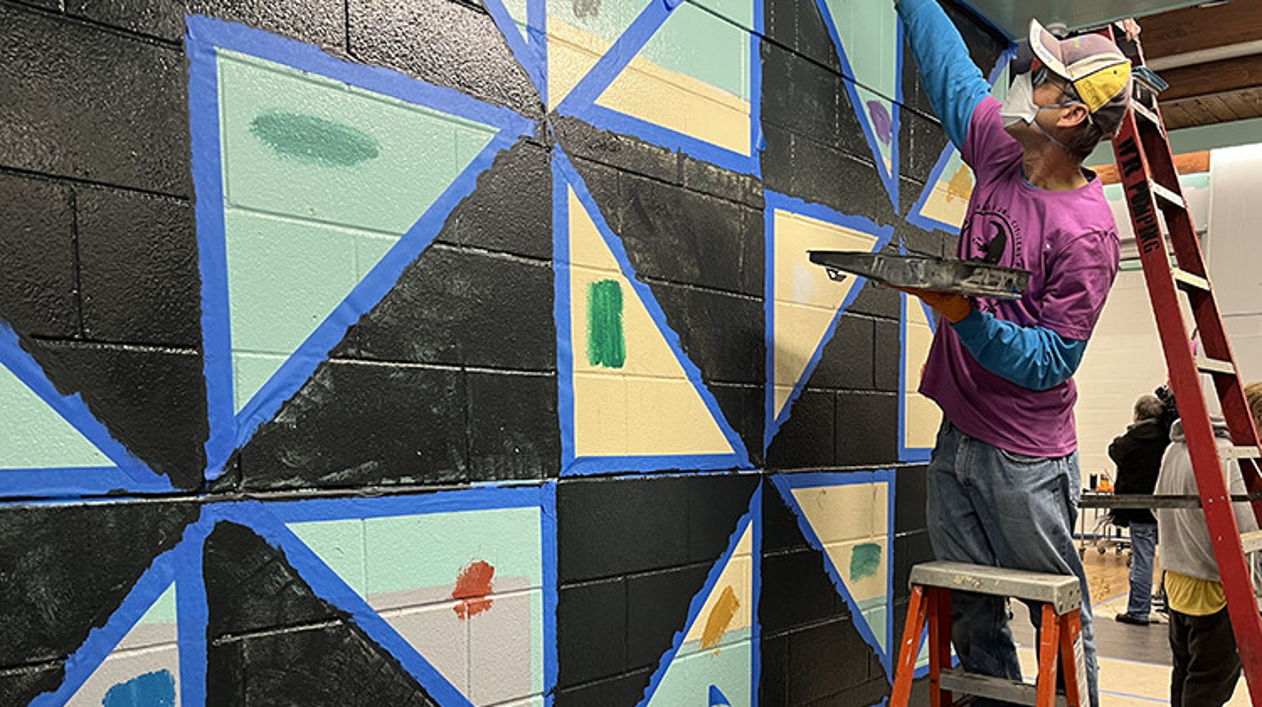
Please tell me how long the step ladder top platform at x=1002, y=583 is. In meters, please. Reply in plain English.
That's around 0.32 m.

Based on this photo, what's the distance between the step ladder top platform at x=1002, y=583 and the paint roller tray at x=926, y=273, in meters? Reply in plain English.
Around 0.63 m, point to point.

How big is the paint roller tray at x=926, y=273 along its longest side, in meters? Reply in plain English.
Estimated 0.36 m.

